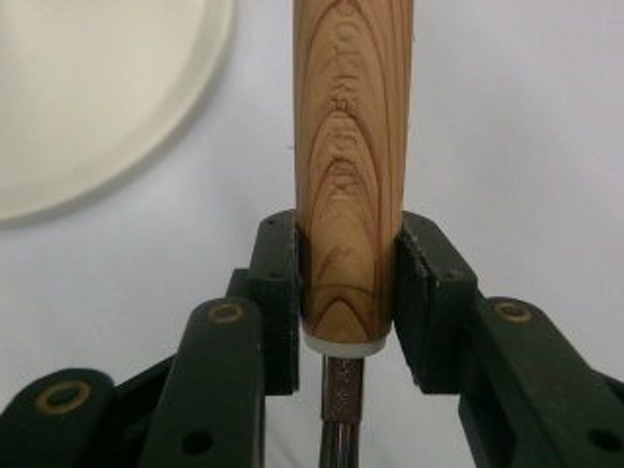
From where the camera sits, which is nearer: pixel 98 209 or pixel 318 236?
pixel 318 236

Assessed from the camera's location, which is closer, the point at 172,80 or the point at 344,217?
the point at 344,217

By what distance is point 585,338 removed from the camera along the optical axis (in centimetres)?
17.6

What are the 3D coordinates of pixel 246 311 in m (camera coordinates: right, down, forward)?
(-0.011, 0.013, 0.073)

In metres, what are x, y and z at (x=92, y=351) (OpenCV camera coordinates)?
(-0.085, 0.046, 0.165)

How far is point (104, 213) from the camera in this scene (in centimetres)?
17.4

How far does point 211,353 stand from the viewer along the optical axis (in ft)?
0.205

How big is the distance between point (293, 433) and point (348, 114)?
0.425 ft

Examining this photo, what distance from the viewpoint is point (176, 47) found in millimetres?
175

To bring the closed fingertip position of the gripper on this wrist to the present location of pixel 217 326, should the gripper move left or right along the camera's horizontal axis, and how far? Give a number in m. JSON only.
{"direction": "left", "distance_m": 0.026}

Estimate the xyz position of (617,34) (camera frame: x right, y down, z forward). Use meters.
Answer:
(0.147, -0.096, 0.200)

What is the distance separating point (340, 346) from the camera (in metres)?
0.094

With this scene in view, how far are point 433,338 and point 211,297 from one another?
0.113 m

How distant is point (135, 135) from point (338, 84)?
0.114 metres

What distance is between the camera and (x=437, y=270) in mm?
78

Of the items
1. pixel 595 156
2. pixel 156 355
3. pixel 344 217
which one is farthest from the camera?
pixel 595 156

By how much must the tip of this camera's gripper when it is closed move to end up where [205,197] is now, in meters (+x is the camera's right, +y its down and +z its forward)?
(-0.055, -0.024, 0.065)

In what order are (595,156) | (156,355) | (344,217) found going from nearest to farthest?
(344,217)
(156,355)
(595,156)

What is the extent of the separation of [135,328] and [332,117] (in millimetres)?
126

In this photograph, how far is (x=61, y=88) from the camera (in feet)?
0.557

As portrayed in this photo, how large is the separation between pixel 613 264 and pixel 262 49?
0.594ft

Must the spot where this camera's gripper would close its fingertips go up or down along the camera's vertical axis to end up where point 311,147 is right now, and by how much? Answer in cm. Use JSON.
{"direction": "up", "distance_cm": 2.7}

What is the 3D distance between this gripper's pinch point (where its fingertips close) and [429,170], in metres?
0.090

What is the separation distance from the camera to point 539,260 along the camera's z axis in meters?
0.180

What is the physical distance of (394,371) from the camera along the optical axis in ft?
0.556

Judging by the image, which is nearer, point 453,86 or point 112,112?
point 112,112

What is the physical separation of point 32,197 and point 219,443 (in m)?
0.154
